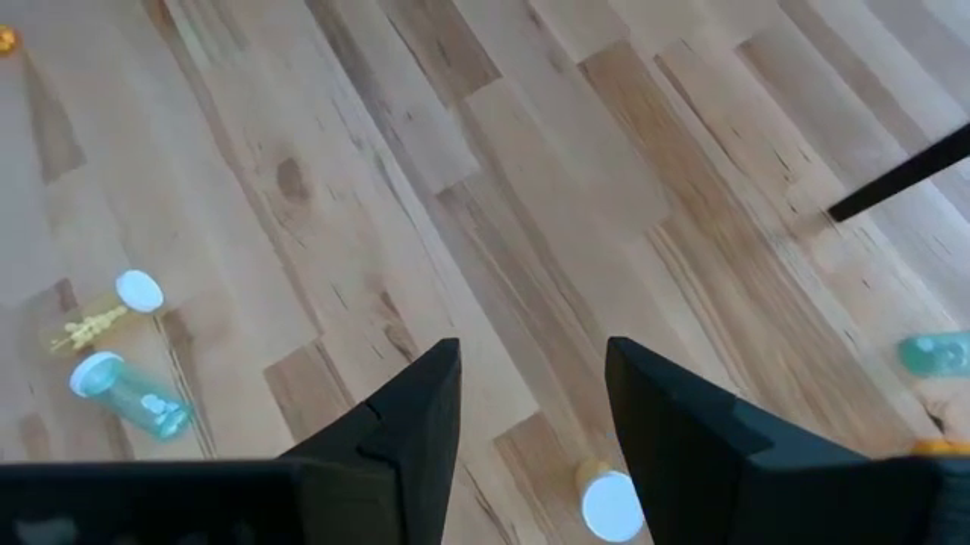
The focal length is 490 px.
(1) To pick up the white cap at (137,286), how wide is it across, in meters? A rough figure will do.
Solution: roughly 0.03 meters
